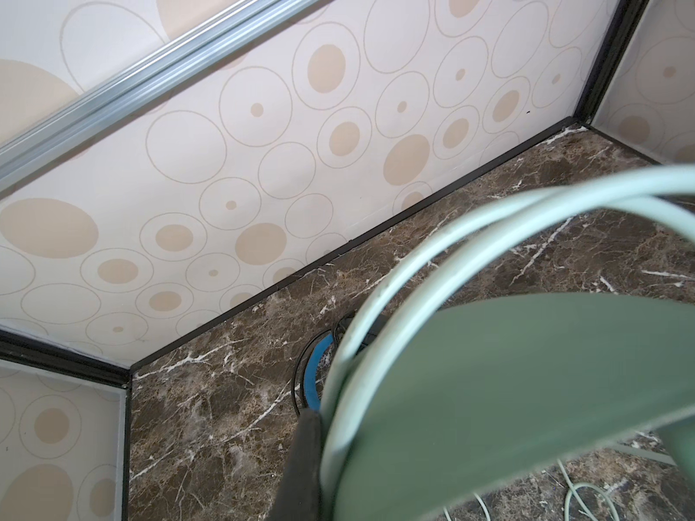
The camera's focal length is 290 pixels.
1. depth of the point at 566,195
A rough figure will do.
It's 7 cm away.
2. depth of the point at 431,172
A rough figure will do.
It's 65 cm away.
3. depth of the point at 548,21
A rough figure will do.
It's 51 cm away.
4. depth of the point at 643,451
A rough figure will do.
It's 38 cm away.
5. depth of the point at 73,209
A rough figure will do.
It's 38 cm away.
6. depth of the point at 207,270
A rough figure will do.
It's 57 cm away.
